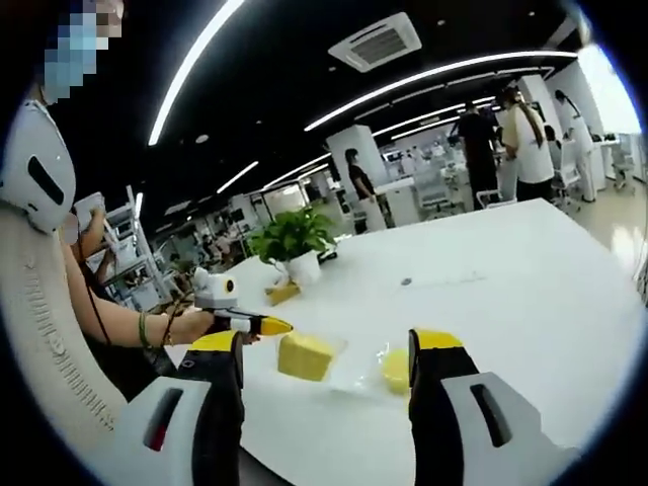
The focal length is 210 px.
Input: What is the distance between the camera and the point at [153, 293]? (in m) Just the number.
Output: 1.73
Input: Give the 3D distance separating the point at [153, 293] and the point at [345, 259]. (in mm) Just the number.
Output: 2168
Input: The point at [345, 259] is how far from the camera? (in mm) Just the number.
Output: 1024
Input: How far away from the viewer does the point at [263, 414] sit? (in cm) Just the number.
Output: 31
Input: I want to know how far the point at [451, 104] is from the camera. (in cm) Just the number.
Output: 464
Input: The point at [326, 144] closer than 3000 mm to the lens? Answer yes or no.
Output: No.
